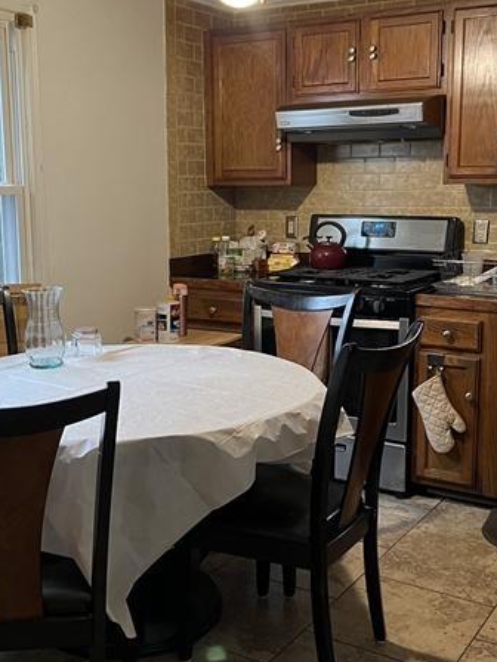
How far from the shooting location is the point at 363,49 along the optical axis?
156 inches

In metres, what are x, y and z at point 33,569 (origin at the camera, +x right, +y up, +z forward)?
(-0.45, -0.50, 1.73)

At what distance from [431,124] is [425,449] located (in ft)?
4.95

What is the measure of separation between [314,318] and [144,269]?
135cm

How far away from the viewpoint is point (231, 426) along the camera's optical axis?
202cm

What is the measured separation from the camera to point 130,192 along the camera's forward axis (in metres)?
3.98

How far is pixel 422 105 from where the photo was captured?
370cm

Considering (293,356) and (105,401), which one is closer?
(105,401)

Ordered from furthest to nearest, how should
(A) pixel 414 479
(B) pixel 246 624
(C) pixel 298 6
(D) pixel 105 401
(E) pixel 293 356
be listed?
1. (C) pixel 298 6
2. (A) pixel 414 479
3. (E) pixel 293 356
4. (B) pixel 246 624
5. (D) pixel 105 401

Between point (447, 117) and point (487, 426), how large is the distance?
1.45 meters

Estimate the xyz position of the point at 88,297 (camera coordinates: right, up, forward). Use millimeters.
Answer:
(-748, 156, 3796)

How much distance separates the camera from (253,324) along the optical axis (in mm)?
3365

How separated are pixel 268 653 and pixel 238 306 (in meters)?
2.01

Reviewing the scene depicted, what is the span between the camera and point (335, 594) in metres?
2.76

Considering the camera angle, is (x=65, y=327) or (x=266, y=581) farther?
(x=65, y=327)

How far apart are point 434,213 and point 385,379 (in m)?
2.22

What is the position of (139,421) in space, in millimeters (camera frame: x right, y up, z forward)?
(-269, -224, 2022)

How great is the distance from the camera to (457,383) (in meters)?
3.49

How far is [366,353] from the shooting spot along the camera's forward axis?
6.66 feet

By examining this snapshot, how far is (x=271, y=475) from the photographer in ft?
8.13

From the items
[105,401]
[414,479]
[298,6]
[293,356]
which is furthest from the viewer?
[298,6]

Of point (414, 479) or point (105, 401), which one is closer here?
point (105, 401)

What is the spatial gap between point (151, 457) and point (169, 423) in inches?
4.7
